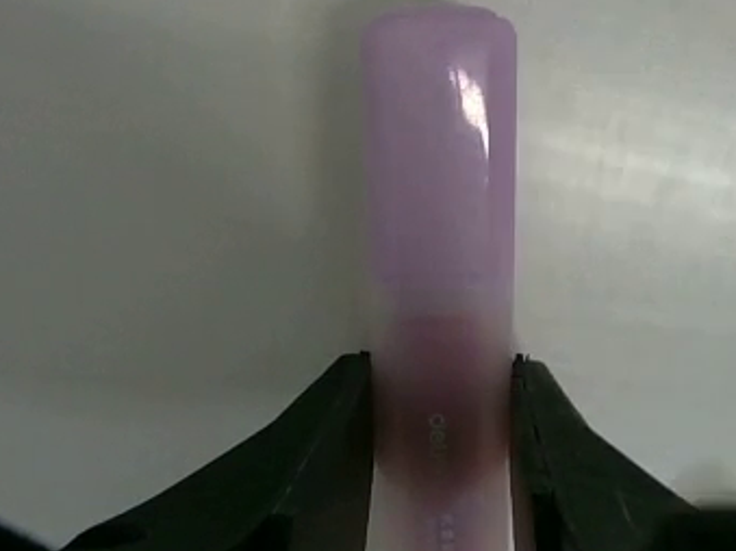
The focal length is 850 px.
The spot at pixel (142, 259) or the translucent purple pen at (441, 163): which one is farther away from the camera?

the spot at pixel (142, 259)

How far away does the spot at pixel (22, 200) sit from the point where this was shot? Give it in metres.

0.145 m

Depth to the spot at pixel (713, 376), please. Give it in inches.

6.0 in

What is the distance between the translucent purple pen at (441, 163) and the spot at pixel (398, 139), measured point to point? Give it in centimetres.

0.7 cm

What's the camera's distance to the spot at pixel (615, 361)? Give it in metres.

0.151 m

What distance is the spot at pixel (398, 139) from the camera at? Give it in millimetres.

126 mm

